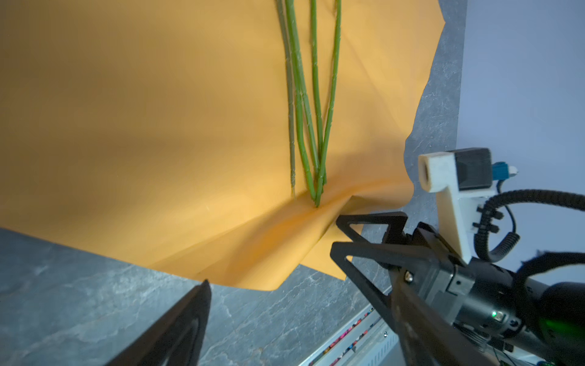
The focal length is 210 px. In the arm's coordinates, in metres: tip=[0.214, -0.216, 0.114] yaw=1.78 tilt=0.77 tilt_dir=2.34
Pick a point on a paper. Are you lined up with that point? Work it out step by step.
Paper: pixel (145, 166)
Going straight down, the gripper lands at: (216, 237)
Gap right in the picture ≈ -0.045 m
Gap up in the picture ≈ 0.056 m
Picture right, in the arm's axes = (cos(yaw), sin(yaw)) = (cos(1.78), sin(1.78)) = (-0.208, 0.978)
Picture up, in the arm's axes = (-sin(yaw), cos(yaw)) = (-0.978, -0.208)
Move = gap right × picture right + gap up × picture up = -0.045 × (-0.208, 0.978) + 0.056 × (-0.978, -0.208) = (-0.045, -0.056) m
Target = tip + move = (0.214, -0.216) + (-0.045, -0.056) = (0.169, -0.272) m
Length of the move = √((-0.045)² + (-0.056)²) = 0.072 m
Lined up (within 0.02 m)? 0.072 ≥ 0.02, so no
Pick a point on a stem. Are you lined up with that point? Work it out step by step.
Stem: pixel (338, 20)
Going straight down, the gripper lands at: (216, 237)
Gap right in the picture ≈ 0.138 m
Gap up in the picture ≈ 0.205 m
Picture right, in the arm's axes = (cos(yaw), sin(yaw)) = (cos(1.78), sin(1.78)) = (-0.208, 0.978)
Picture up, in the arm's axes = (-sin(yaw), cos(yaw)) = (-0.978, -0.208)
Move = gap right × picture right + gap up × picture up = 0.138 × (-0.208, 0.978) + 0.205 × (-0.978, -0.208) = (-0.229, 0.092) m
Target = tip + move = (0.214, -0.216) + (-0.229, 0.092) = (-0.015, -0.124) m
Length of the move = √((-0.229)² + 0.092²) = 0.247 m
Lined up (within 0.02 m)? 0.247 ≥ 0.02, so no
